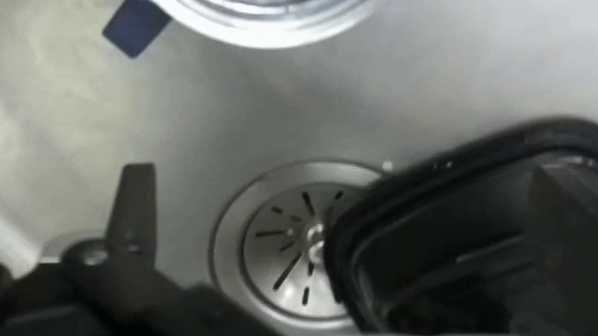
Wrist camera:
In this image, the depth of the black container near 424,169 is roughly 330 millimeters.
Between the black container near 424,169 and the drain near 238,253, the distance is 103 millimeters.
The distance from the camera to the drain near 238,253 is 355 millimeters.
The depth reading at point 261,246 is 354 millimeters.
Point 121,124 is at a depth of 321 millimeters.
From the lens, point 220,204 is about 342 millimeters away.
